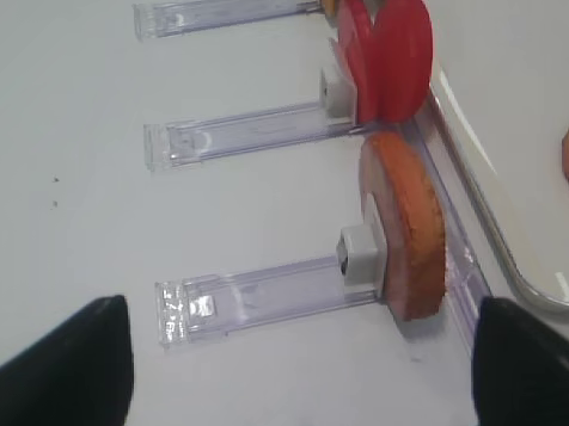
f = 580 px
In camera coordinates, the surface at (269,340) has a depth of 0.331 m.
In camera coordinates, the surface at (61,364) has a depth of 0.092 m.
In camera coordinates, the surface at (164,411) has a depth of 0.314 m.
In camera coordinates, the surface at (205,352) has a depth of 0.329 m.
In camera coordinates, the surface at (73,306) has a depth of 0.349 m.
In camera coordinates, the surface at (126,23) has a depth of 0.487 m.
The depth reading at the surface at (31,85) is 0.452 m.
